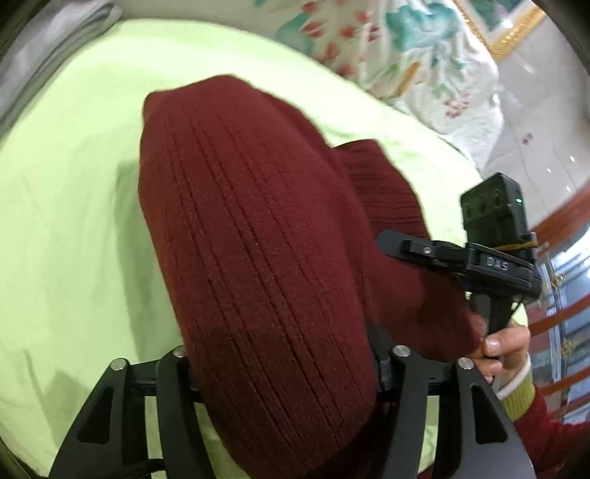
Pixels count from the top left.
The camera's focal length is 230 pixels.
Operator: Distance from camera: which is greater, the surface at 342,141 or the surface at 230,229?
Robot: surface at 342,141
Operator: Distance from camera: which is greater, the surface at 95,227 or the surface at 453,285?
Robot: surface at 453,285
Operator: Distance from camera: which is greater, the surface at 419,248 or the surface at 322,340?
Robot: surface at 419,248
Operator: How much is the distance from the surface at 419,248 to the surface at 230,229? Use cm.
Robot: 12
